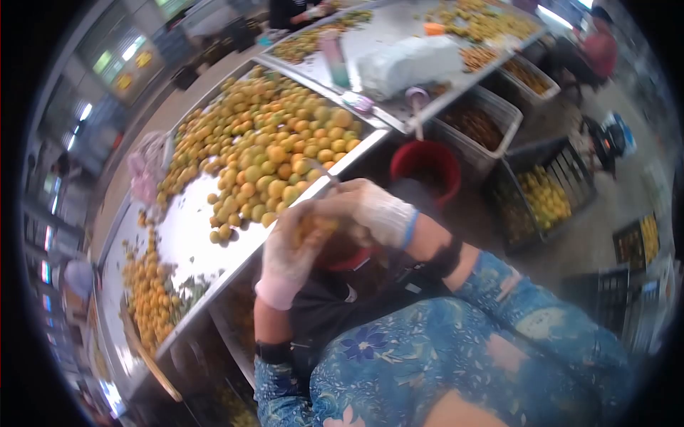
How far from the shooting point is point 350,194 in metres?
0.285

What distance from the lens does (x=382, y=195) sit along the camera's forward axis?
0.284 meters

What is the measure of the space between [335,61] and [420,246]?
65.7 cm

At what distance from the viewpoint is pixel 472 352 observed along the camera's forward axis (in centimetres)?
16.8

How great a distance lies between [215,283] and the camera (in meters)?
0.484

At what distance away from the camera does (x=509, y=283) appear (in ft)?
0.758

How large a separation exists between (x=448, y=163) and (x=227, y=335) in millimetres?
1118

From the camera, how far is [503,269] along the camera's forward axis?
24.5 cm

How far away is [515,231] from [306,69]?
1.108m

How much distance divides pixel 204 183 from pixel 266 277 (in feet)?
2.171

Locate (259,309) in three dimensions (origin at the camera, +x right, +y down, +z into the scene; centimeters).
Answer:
(-13.0, 13.2, 25.2)

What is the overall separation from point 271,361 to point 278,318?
0.073 m

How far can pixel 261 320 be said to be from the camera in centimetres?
25.0

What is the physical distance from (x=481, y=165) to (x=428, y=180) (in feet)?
0.839

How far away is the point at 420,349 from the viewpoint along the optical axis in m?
0.199

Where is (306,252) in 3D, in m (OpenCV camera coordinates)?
(-0.064, 0.053, 0.270)

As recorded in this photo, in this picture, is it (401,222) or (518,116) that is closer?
(401,222)

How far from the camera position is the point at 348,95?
0.594 metres

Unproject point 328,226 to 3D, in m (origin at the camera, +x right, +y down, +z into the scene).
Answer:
(-0.038, 0.021, 0.294)

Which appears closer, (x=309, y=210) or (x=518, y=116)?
(x=309, y=210)
